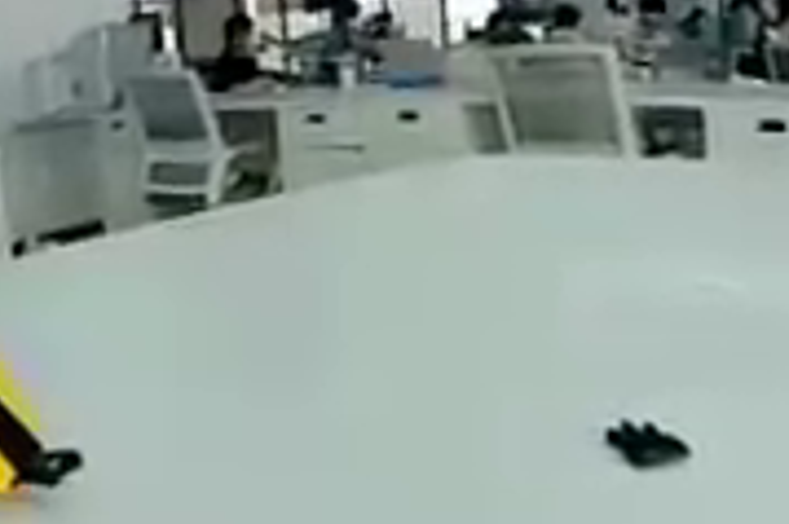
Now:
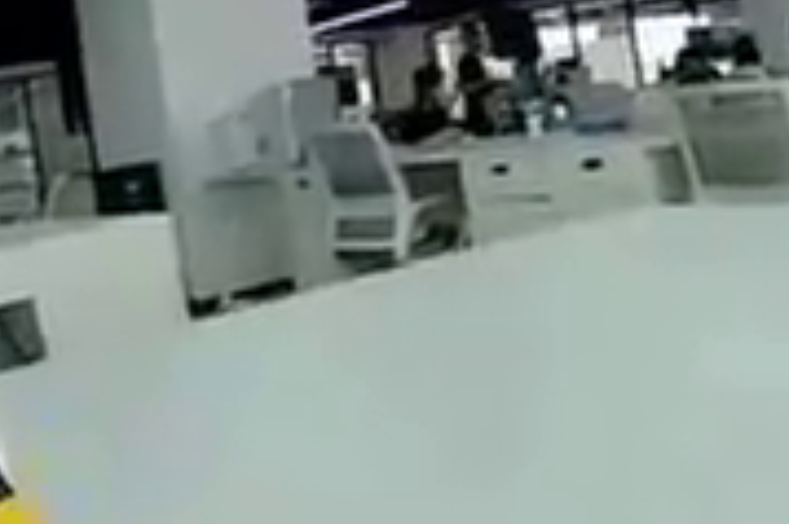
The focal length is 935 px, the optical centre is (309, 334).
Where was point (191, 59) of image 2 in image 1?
[9, 1]
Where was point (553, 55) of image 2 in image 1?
[367, 10]
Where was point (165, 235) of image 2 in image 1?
out of view
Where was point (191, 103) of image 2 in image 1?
[7, 45]
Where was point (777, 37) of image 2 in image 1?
[593, 5]
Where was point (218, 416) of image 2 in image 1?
[140, 320]
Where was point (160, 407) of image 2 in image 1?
[79, 315]
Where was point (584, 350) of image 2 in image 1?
[463, 268]
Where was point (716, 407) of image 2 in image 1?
[597, 312]
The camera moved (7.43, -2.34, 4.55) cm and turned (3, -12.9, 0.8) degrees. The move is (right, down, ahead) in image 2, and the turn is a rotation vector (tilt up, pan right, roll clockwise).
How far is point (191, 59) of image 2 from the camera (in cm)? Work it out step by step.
In image 1: (9, 1)
Lens distortion: too large to triangulate
Depth by eye ≈ 472.1 cm
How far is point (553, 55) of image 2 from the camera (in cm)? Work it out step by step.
In image 1: (367, 10)
Lens distortion: too large to triangulate
Depth by eye ≈ 514.9 cm
